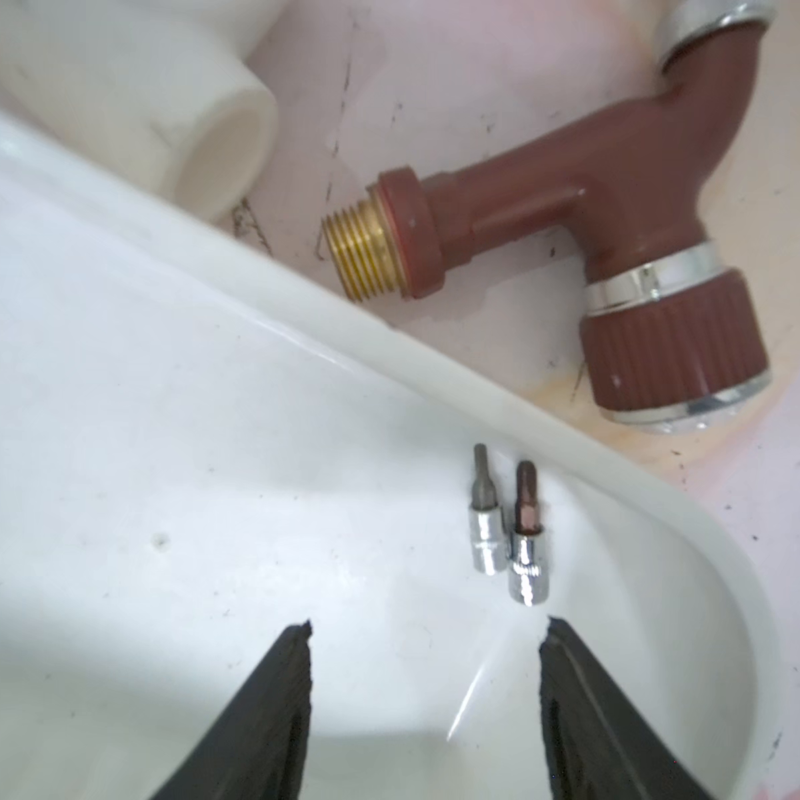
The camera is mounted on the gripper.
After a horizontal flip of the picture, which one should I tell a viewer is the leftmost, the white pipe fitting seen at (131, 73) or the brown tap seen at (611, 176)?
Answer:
The brown tap
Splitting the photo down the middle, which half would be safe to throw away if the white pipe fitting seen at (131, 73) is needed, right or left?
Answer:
Right
